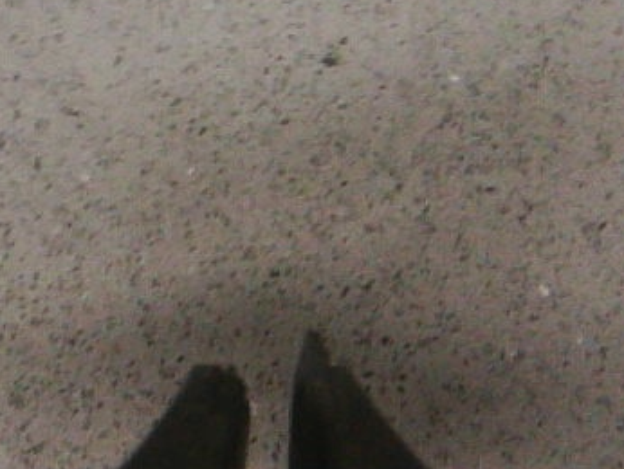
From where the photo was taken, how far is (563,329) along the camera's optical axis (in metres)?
0.26

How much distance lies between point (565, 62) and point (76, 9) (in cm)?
15.4

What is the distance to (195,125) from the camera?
10.78 inches

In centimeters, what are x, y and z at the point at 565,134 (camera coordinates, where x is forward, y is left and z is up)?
(26.9, -7.6, 3.0)

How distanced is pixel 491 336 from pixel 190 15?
0.448 ft

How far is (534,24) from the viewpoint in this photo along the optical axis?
0.905 ft

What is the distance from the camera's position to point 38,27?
28.2cm

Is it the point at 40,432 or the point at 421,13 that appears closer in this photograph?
the point at 40,432

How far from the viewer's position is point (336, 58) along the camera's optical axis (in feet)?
0.91

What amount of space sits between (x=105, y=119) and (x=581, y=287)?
0.15 metres

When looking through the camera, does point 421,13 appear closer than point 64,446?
No

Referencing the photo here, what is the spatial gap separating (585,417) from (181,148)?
0.466 ft

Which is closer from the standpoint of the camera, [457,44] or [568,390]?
[568,390]

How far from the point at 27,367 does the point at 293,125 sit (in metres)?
0.11

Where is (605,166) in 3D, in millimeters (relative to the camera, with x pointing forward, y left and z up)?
(266, -87, 20)

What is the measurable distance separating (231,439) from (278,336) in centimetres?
16.3

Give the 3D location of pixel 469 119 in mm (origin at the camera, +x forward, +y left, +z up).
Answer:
(271, -48, 35)

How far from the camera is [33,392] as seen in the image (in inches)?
10.22

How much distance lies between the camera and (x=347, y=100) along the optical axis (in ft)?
0.90

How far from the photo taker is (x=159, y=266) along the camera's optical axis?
10.46 inches

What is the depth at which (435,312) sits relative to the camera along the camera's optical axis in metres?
0.26
